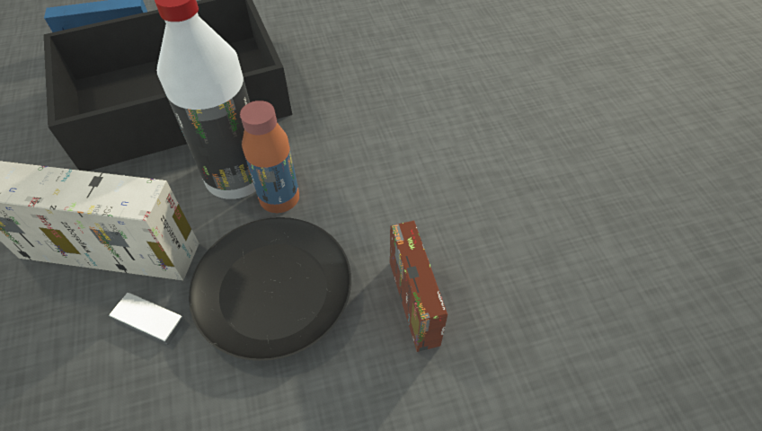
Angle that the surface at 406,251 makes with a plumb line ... 90 degrees
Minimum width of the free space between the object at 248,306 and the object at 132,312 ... 1 cm
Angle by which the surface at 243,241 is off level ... 28 degrees
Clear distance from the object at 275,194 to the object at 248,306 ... 2 cm
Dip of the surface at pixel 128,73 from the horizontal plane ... 0 degrees
